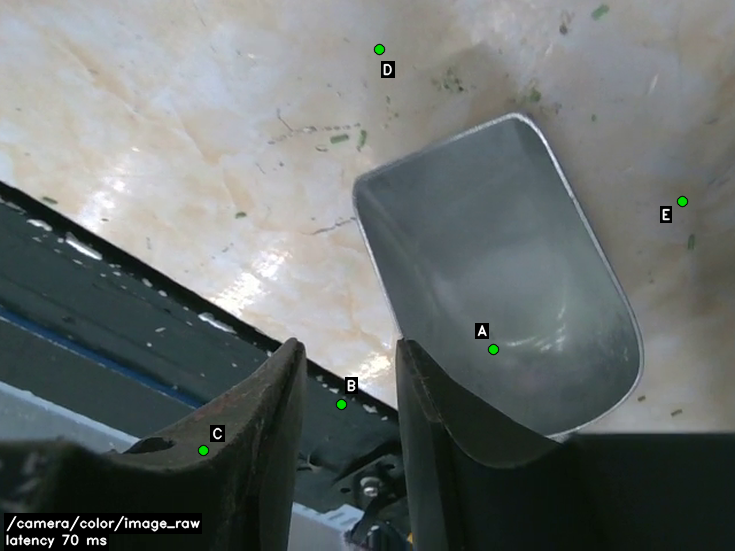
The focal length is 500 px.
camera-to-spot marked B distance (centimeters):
26.6
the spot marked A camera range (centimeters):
22.3
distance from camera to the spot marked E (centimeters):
17.9
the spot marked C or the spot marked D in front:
spot marked C
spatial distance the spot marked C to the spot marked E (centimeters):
18.3
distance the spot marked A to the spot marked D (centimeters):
13.6
